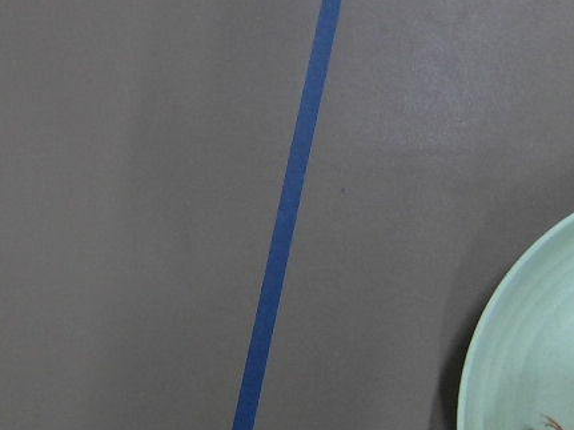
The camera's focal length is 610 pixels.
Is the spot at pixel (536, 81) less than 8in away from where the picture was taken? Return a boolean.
False
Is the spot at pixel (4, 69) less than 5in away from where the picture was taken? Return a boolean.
False
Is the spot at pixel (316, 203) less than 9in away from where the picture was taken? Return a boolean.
False
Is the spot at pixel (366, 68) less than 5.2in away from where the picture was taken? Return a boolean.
False
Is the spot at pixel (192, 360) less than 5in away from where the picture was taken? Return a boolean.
False
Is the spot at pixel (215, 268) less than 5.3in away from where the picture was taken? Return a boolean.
False
